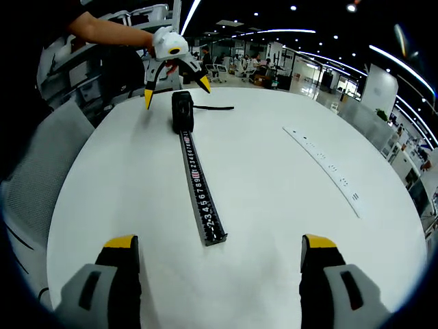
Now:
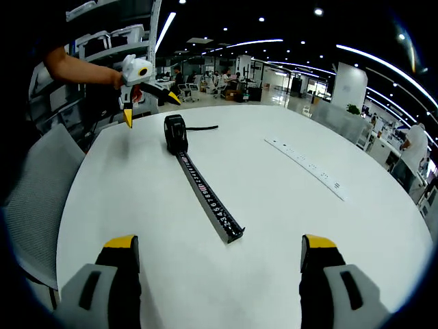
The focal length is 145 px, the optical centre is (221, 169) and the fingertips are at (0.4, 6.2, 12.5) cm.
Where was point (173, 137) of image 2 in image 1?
[177, 114]
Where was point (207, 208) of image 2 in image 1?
[193, 199]
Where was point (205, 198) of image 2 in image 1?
[195, 187]
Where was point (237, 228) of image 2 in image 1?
[220, 231]
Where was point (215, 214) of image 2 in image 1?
[200, 209]
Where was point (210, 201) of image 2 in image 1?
[199, 192]
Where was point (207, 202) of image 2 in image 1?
[195, 193]
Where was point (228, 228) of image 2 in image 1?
[210, 229]
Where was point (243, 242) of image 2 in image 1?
[226, 246]
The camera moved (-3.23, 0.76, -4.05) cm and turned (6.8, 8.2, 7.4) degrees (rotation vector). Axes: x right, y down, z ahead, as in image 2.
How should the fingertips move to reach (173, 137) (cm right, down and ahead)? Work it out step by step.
Same point in image 1: (177, 114)
Lens distortion: small
Without the rotation = (177, 114) rotated by (-6.8, -8.2, -7.4) degrees = (149, 138)
Disparity in x = 149 - 173 = -24 px
Pixels from centre = 149 - 221 = -72 px
Depth = (focal length · move right - pixels from centre · move ahead) / disparity = (145 · (-3.23) - (-72) · (-4.05)) / (-24) = (-468.35 - 291.6) / (-24) = -759.95 / (-24) = 31.7 cm
Right of the camera ≈ -11.1 cm
Down from the camera ≈ -7.4 cm
Offset = (right, down, depth) - fingertips = (-11.1, -7.4, 31.7) - (0.4, 6.2, 12.5) = (-11.5, -13.6, 19.2) cm
If I closed now, would that point be between the fingertips? no
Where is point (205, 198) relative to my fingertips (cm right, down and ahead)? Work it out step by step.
Same point in image 1: (195, 187)
Lens distortion: small
Without the rotation = (195, 187) rotated by (-6.8, -8.2, -7.4) degrees = (176, 211)
Disparity in x = 176 - 205 = -29 px
Pixels from centre = 176 - 221 = -45 px
Depth = (focal length · move right - pixels from centre · move ahead) / disparity = (145 · (-3.23) - (-45) · (-4.05)) / (-29) = (-468.35 - 182.25) / (-29) = -650.6 / (-29) = 22.4 cm
Right of the camera = (x - centre x) · depth / focal length = (205 - 221) · 22.4 / 145 = -2.5 cm
Down from the camera = (y - centre y) · depth / focal length = (198 - 169) · 22.4 / 145 = 4.5 cm
Offset = (right, down, depth) - fingertips = (-2.5, 4.5, 22.4) - (0.4, 6.2, 12.5) = (-2.9, -1.7, 9.9) cm
If I closed now, would that point be between the fingertips? no
